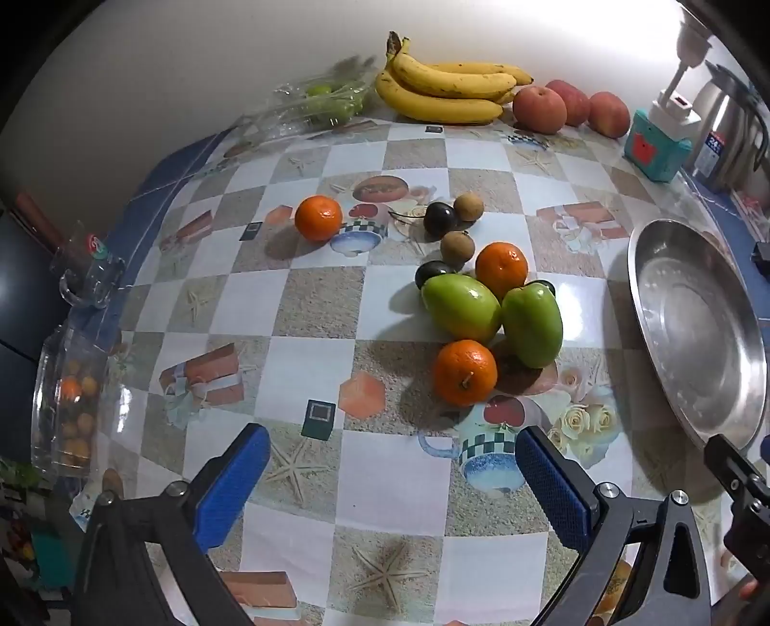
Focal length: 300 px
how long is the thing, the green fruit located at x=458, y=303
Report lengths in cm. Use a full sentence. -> The real-world length of the green fruit located at x=458, y=303 comes to approximately 5.0 cm.
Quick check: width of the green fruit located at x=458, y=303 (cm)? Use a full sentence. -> The real-world width of the green fruit located at x=458, y=303 is close to 3.4 cm.
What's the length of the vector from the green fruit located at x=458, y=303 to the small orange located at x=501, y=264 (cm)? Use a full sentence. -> The Euclidean distance from the green fruit located at x=458, y=303 to the small orange located at x=501, y=264 measures 4.7 cm.
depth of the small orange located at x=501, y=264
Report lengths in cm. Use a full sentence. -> The small orange located at x=501, y=264 sits 17.8 cm from the camera.
